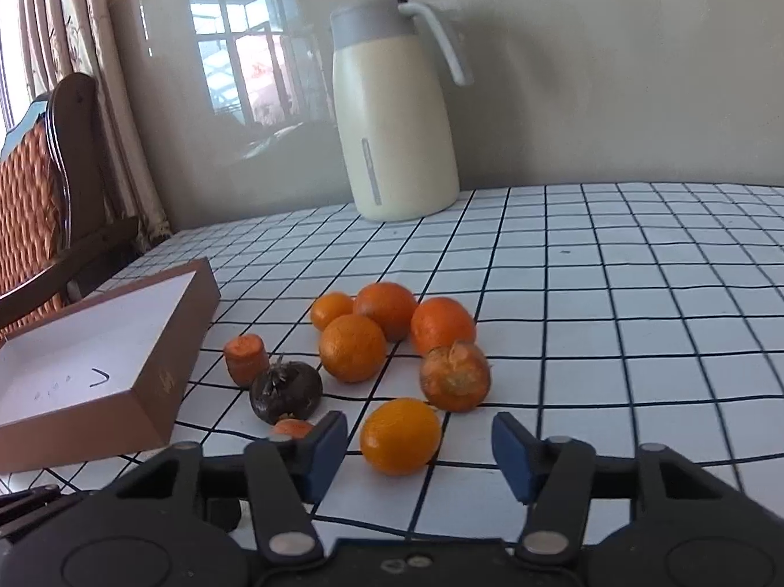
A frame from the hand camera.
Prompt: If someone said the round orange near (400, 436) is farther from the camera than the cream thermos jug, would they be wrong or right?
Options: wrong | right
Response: wrong

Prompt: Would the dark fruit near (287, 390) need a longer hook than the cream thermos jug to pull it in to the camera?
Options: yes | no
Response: no

